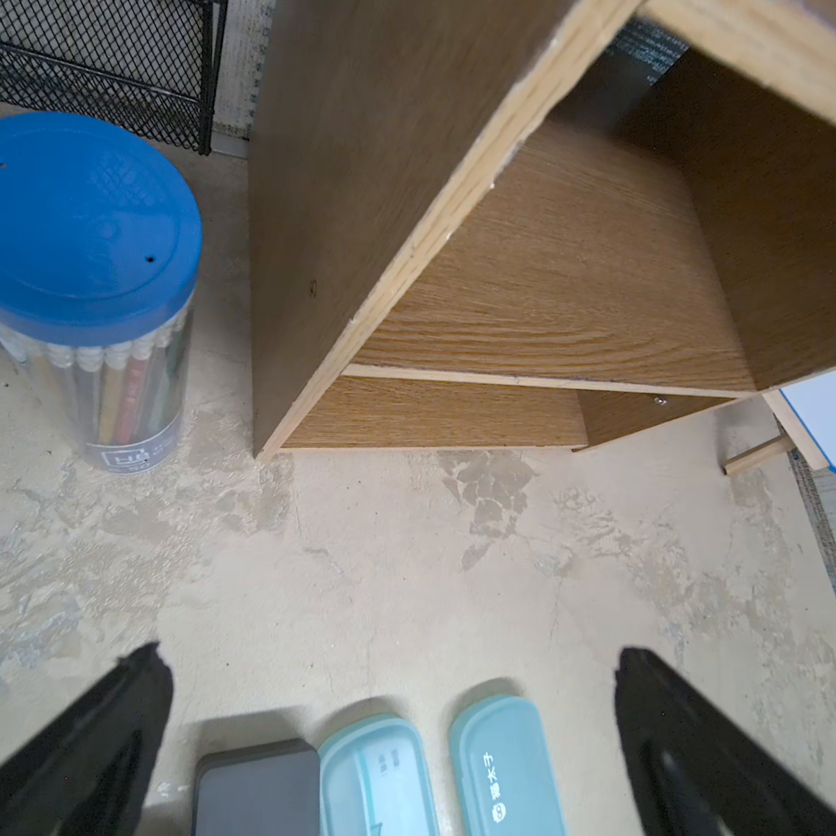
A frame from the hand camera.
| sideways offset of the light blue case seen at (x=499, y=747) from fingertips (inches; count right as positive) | +2.8 |
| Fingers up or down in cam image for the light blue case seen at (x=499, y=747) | down |
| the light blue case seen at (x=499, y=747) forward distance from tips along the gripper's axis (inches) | 5.1 |
